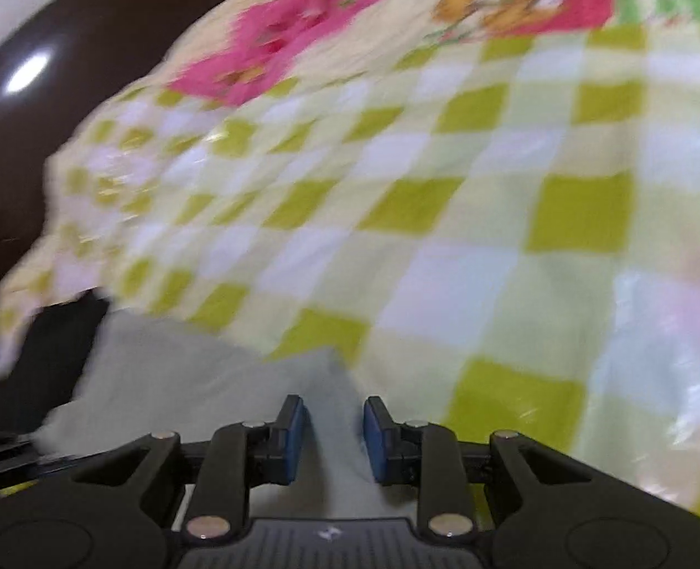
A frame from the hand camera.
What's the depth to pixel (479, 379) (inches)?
6.3 inches
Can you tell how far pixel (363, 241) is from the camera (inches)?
10.1 inches
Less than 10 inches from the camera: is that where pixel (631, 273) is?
Yes
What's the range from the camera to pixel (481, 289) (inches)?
7.4 inches
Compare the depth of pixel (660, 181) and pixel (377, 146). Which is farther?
Pixel (377, 146)
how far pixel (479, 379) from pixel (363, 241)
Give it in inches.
4.9 inches
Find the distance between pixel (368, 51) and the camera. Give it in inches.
22.6 inches
